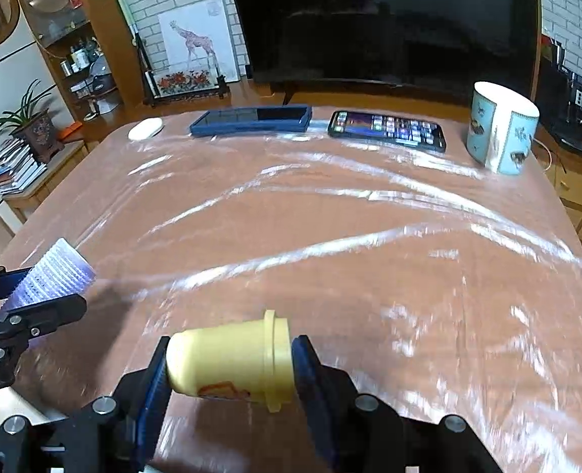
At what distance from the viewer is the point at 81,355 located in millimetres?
187

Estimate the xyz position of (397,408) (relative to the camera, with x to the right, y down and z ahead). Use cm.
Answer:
(6.5, 9.5, 15.2)

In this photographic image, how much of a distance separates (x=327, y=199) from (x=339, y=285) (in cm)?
9.2

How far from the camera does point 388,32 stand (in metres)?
0.969

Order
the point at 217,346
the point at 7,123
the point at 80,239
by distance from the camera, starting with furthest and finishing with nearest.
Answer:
the point at 7,123, the point at 80,239, the point at 217,346

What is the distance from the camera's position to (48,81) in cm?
134.6

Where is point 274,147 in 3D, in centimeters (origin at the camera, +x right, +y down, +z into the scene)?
(-1.7, -10.4, 35.3)

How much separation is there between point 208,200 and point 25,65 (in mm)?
1981

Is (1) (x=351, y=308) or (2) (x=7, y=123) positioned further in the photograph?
(2) (x=7, y=123)

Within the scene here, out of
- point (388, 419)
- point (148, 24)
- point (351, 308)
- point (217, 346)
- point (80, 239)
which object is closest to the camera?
point (388, 419)

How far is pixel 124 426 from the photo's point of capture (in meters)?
0.058

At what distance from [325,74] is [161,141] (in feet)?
3.216

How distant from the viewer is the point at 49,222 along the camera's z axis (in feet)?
1.044

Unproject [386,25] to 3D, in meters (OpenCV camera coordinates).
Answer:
(0.401, -0.807, 0.950)

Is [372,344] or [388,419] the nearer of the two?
[388,419]

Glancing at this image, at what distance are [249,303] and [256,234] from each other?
0.066 meters

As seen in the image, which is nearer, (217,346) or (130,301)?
(217,346)

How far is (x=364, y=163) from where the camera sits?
315 mm

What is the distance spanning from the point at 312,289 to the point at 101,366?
165 mm

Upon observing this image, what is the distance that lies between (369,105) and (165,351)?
1.232 meters

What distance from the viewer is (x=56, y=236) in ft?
0.968

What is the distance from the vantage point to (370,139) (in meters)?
0.346

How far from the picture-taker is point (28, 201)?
115.6cm
